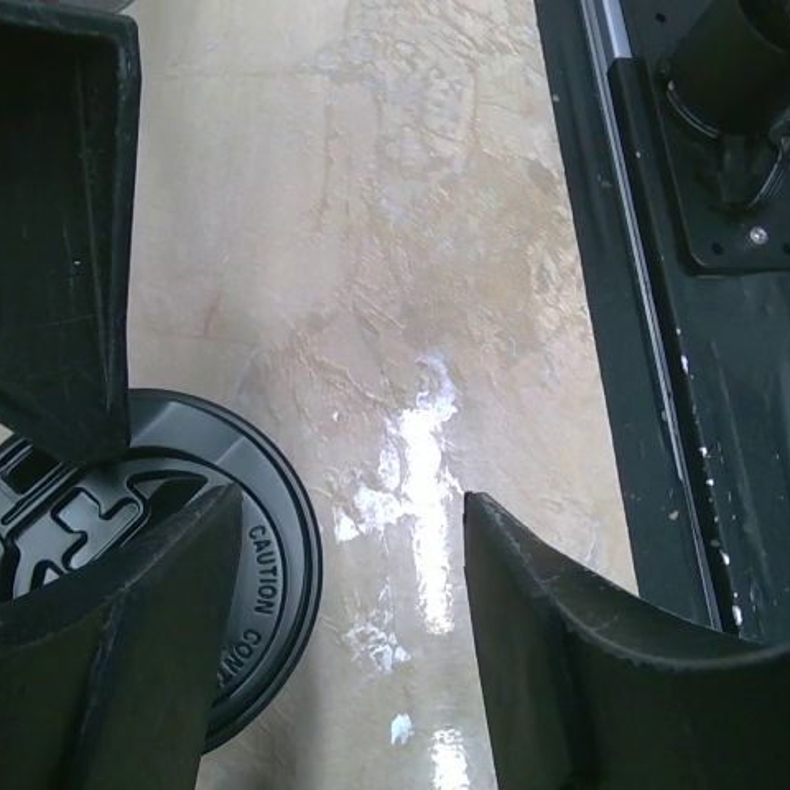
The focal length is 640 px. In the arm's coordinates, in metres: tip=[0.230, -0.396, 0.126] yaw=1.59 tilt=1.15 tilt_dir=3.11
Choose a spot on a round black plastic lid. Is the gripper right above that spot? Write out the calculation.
Round black plastic lid: pixel (30, 519)
Spot straight below the gripper: (329, 545)
Error right in the picture ≈ -0.071 m
Error up in the picture ≈ -0.004 m
Picture right, in the arm's axes = (cos(yaw), sin(yaw)) = (cos(1.59), sin(1.59)) = (-0.019, 1.000)
Picture up, in the arm's axes = (-sin(yaw), cos(yaw)) = (-1.000, -0.019)
Move = error right × picture right + error up × picture up = -0.071 × (-0.019, 1.000) + (-0.004) × (-1.000, -0.019) = (0.005, -0.071) m
New position = tip + move = (0.230, -0.396) + (0.005, -0.071) = (0.235, -0.467) m
Distance to move = √(0.005² + (-0.071)²) = 0.071 m
Lined up (within 0.02 m)? 0.071 ≥ 0.02, so no
